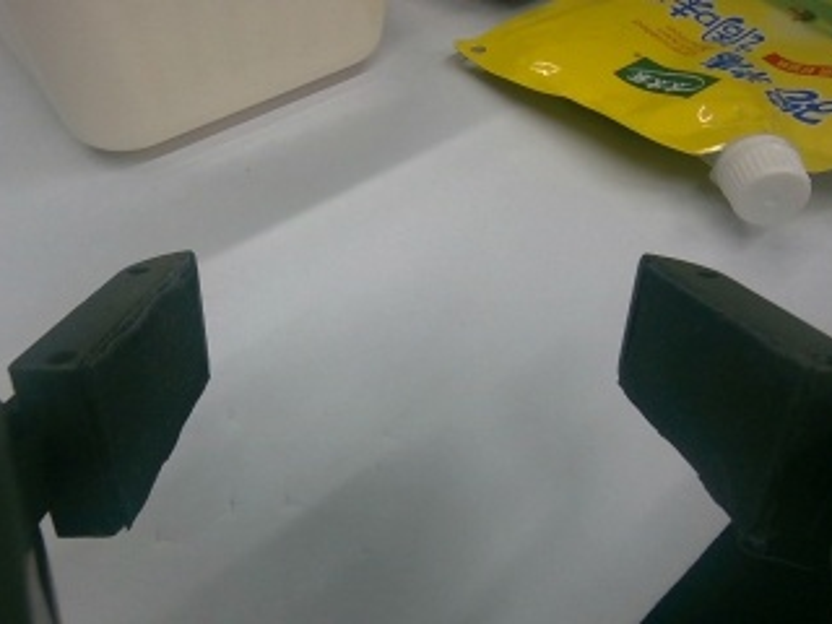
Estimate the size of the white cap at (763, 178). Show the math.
True size ≈ 2.7 cm
Edges: (737, 141), (790, 215)
Size in the image = sqrt((790 - 737)^2 + (215 - 141)^2) = 91 px
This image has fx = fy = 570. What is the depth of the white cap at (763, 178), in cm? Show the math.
Distance = focal length * true size / size in the image = 570 * 2.7 / 91 = 16.9 cm
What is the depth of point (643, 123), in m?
0.194
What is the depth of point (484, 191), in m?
0.190
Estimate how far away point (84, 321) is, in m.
0.078
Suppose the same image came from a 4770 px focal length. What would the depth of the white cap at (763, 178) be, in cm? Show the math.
Distance = focal length * true size / size in the image = 4770 * 2.7 / 91 = 141.5 cm
